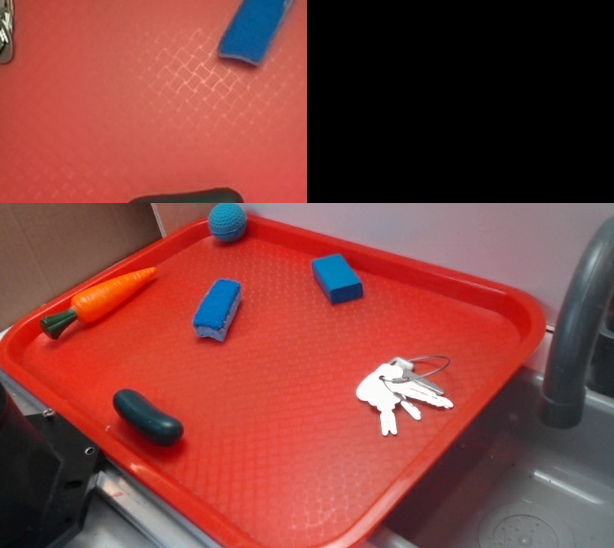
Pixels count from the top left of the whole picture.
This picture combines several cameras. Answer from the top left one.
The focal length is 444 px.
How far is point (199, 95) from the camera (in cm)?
29.3
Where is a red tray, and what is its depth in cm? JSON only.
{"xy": [77, 166], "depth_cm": 29.0}
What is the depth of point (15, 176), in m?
0.289
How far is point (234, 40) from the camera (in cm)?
28.1
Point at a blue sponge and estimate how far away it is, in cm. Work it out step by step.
Position in the image: (262, 12)
Opposite edges: (241, 3), (281, 23)
Size in the image = √((281 - 241)² + (23 - 3)²) = 45 px
Actual size ≈ 2.9 cm
Depth = focal length × actual size / size in the image = 444 × 2.9 / 45 = 28.6 cm
